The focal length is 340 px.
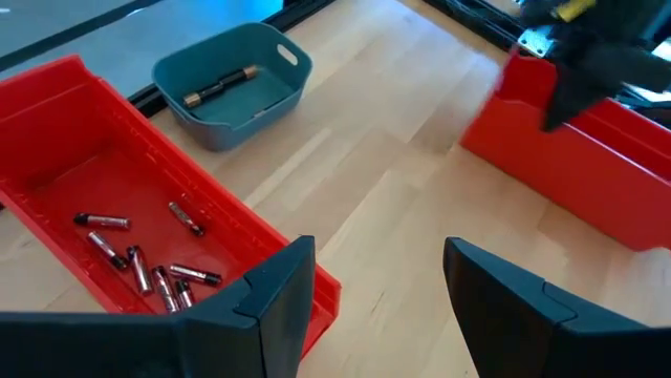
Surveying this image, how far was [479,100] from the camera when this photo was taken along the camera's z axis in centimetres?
50.5

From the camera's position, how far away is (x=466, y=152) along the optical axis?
44.5 centimetres

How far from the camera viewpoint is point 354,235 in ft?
1.161

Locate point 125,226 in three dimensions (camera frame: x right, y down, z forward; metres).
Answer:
(-0.193, 0.030, 0.305)

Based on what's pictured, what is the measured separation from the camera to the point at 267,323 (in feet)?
0.205

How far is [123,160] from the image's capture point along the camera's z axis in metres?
0.338

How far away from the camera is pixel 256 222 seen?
22.7 centimetres

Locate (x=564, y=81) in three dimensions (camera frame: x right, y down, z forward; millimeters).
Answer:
(220, -108, 327)

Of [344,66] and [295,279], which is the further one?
[344,66]

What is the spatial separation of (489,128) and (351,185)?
18.1 cm

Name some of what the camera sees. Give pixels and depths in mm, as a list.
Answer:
- grey-blue dish (232, 116): 393 mm

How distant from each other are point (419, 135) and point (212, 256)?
0.290m

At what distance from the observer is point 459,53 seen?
0.553 metres

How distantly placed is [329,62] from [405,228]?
10.19 inches

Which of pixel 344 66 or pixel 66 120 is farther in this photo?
pixel 344 66

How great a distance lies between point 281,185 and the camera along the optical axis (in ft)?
1.198

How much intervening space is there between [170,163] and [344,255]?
0.179m

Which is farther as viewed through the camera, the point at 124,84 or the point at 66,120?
the point at 124,84
